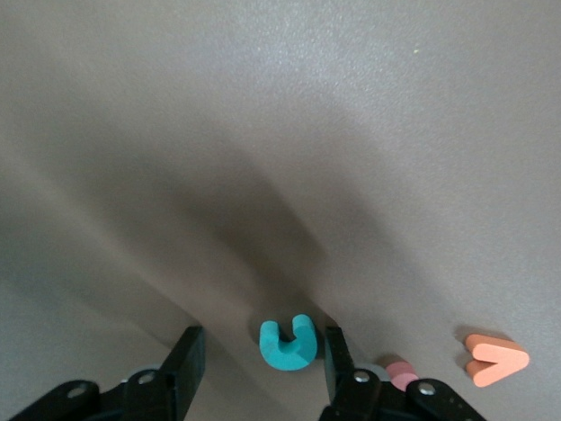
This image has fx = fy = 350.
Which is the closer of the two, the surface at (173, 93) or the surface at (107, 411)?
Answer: The surface at (107, 411)
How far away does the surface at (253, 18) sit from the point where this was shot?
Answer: Roughly 12.1 centimeters
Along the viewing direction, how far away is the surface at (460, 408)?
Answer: Roughly 9.5 centimeters
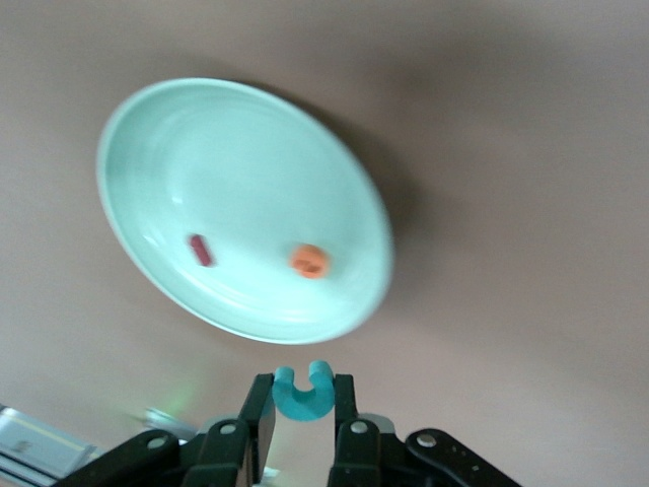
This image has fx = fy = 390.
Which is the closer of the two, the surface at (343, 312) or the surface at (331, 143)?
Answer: The surface at (331, 143)
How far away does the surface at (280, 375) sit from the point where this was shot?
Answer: Roughly 15.2 centimeters
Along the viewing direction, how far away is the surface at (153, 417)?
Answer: Roughly 53.5 centimeters
